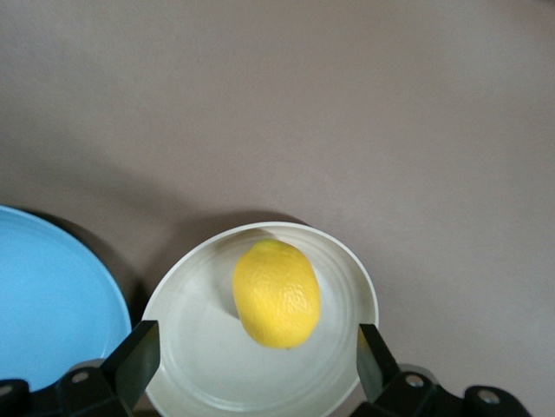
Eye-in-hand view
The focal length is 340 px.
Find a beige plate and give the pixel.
column 192, row 369
